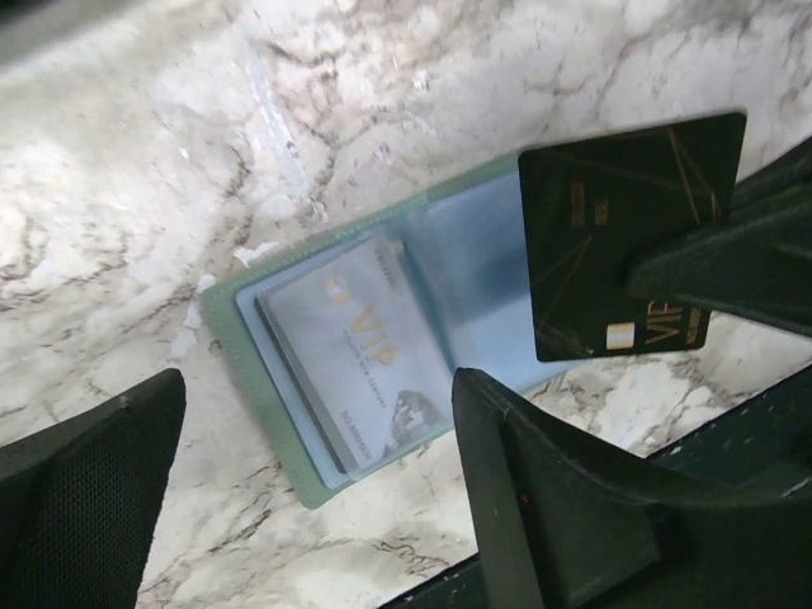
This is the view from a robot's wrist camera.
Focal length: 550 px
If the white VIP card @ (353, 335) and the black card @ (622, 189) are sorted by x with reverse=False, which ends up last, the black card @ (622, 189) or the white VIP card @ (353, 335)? the black card
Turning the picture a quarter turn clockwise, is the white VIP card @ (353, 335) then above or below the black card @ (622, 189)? above
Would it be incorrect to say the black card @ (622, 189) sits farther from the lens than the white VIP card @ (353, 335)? yes
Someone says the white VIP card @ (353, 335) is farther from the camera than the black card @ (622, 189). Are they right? yes
